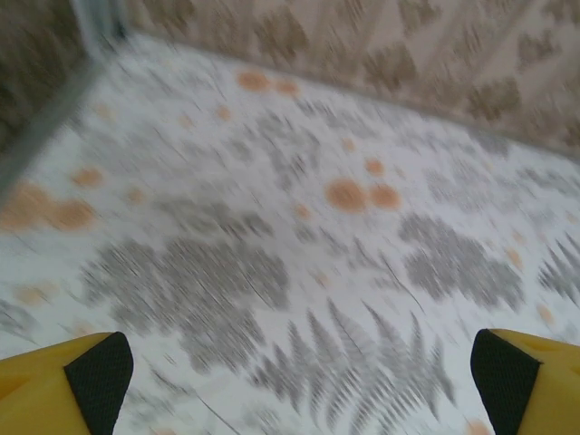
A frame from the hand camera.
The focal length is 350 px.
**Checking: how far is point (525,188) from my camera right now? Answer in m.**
~0.407 meters

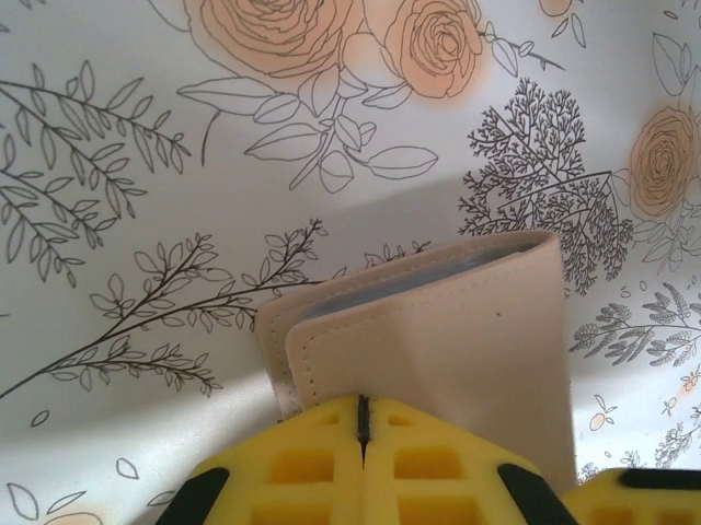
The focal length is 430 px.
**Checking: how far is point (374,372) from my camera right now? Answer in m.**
~0.092 meters

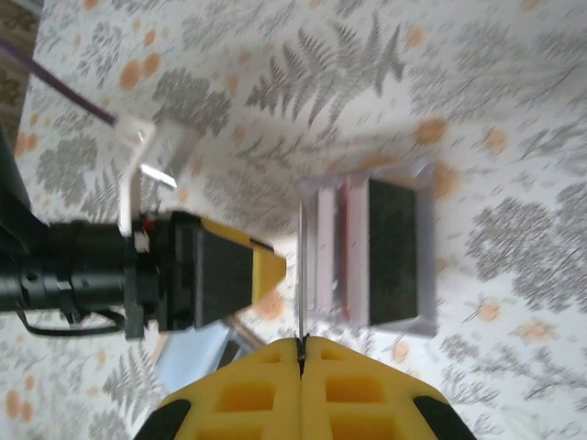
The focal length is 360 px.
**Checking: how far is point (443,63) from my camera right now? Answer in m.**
~0.272 meters

